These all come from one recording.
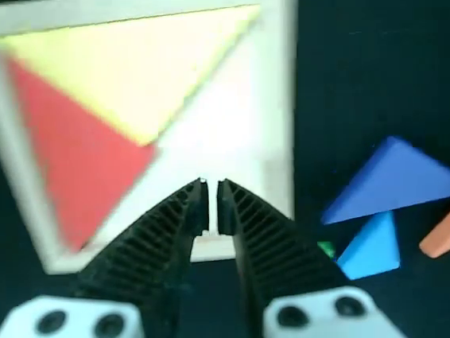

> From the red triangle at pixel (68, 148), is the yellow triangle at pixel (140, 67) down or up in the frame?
up
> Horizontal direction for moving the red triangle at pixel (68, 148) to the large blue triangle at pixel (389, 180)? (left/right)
right
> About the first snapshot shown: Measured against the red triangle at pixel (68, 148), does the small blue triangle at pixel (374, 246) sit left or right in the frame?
right
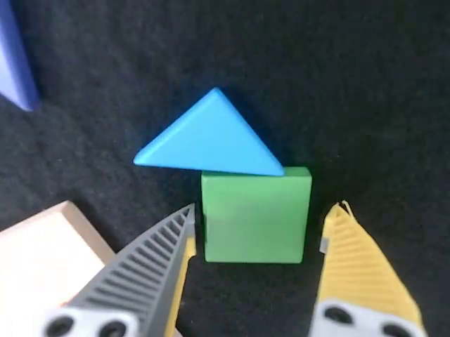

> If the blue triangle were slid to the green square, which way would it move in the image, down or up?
down
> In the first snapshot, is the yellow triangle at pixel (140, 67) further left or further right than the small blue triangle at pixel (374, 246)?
left
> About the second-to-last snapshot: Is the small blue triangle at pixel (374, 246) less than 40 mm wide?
yes
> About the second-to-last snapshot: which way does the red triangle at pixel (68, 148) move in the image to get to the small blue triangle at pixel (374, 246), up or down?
down
